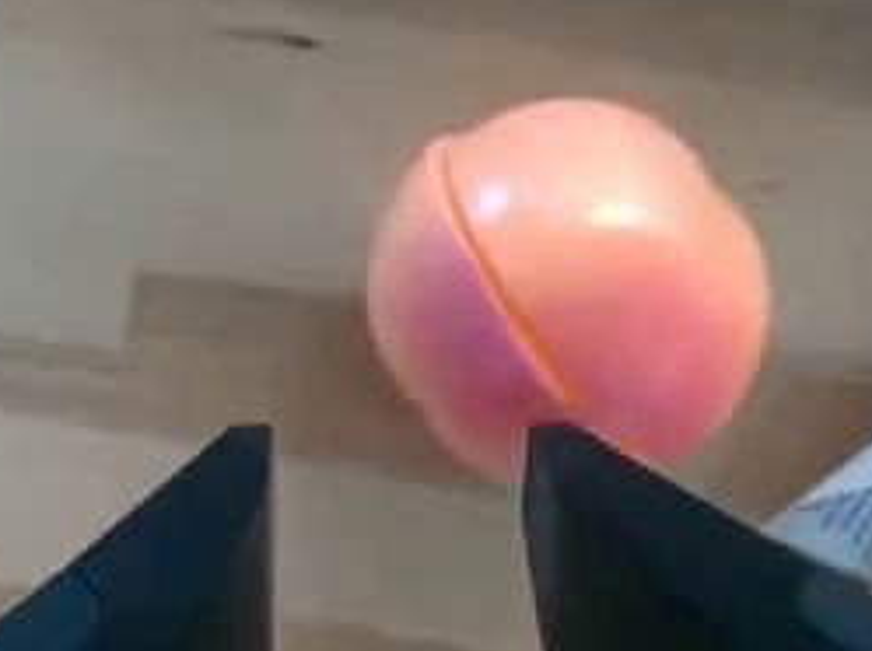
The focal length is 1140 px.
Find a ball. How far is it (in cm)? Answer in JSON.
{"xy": [572, 292], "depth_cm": 14.0}
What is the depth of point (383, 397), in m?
0.19
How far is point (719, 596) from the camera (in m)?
0.07
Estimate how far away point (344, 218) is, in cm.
18.4
